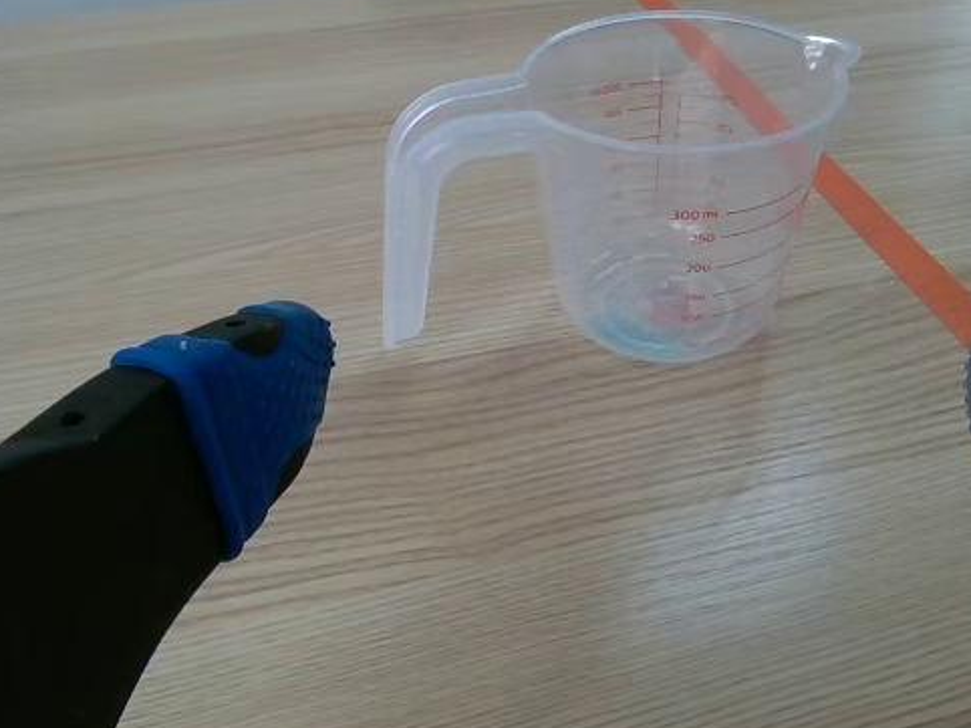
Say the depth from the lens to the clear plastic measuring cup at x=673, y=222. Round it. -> It's about 22 centimeters away.
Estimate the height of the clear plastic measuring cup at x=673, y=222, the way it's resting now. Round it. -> It's 9 centimeters tall.
